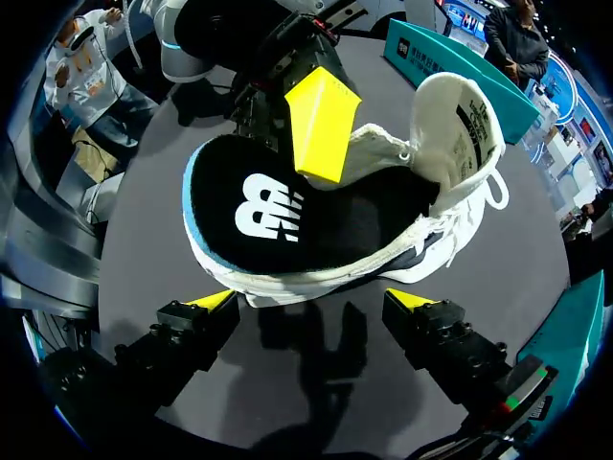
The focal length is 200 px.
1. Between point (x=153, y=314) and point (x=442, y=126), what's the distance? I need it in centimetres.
31.3 cm.
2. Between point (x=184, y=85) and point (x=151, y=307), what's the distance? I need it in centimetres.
52.5 cm.
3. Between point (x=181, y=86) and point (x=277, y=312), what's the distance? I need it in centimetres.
57.8 cm.
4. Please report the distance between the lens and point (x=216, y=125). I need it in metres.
0.283 m.
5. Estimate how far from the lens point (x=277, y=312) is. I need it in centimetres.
17.4 cm.
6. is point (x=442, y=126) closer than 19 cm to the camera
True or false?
True.
